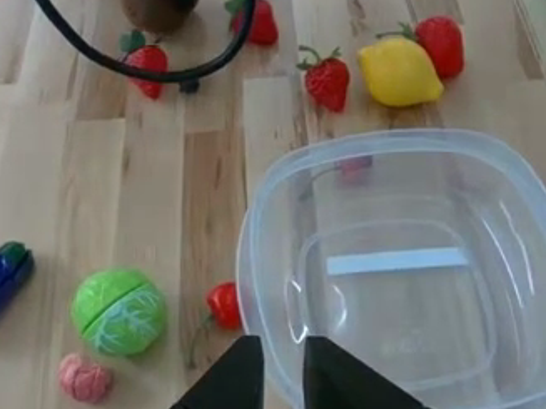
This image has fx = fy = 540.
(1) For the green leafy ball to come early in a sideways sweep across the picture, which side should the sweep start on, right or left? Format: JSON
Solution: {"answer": "left"}
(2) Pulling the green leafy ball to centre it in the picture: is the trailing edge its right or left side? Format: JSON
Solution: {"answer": "left"}
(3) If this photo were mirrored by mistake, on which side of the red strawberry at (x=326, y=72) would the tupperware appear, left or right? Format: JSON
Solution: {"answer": "left"}
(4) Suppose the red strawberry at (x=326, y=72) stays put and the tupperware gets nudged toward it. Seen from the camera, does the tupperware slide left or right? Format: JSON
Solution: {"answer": "left"}
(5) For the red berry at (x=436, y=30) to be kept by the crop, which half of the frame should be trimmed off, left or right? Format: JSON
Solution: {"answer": "left"}
